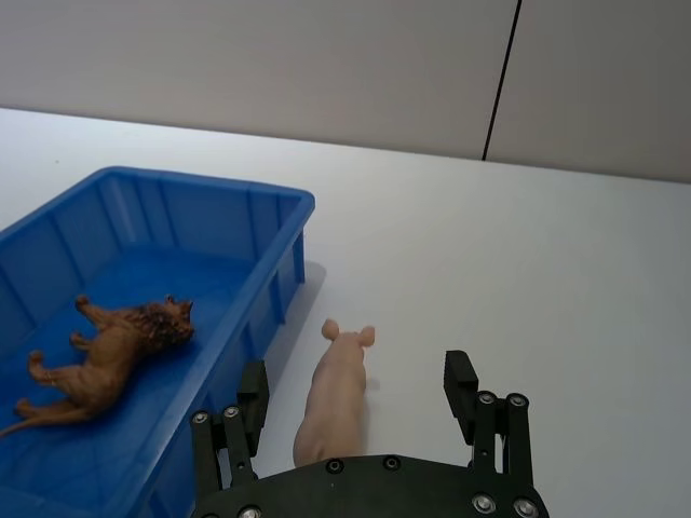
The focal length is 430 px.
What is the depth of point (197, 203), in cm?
33.4
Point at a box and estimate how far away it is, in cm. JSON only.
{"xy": [275, 270], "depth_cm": 25.5}
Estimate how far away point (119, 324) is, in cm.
25.4
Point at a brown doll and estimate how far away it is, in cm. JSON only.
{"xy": [108, 356], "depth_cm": 24.1}
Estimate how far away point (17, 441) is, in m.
0.229
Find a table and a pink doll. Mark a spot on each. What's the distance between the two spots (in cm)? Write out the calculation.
Table: at (518, 270), depth ~ 36.3 cm
Pink doll: at (337, 394), depth ~ 20.4 cm
Offset in the image plane ~ 16.2 cm
Depth offset = 36.3 - 20.4 = 15.9 cm
Distance = sqrt(offset in the image plane**2 + depth offset**2) = sqrt(16.2**2 + 15.9**2) = 22.7 cm
